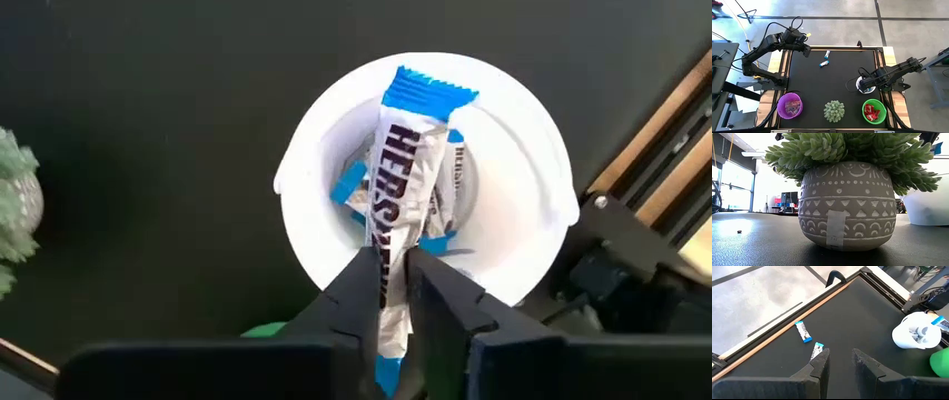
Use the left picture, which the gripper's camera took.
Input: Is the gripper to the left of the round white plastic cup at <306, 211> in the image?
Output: No.
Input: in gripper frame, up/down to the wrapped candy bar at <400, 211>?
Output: Up: 2.0 cm.
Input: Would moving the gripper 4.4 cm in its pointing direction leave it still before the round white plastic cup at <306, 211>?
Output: Yes.
